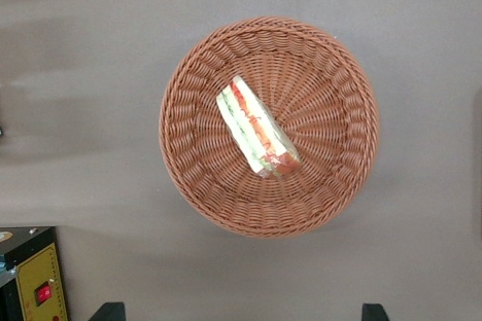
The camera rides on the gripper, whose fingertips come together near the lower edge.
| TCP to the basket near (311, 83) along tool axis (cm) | 42 |
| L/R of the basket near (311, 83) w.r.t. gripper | right |
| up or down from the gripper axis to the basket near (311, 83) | up |
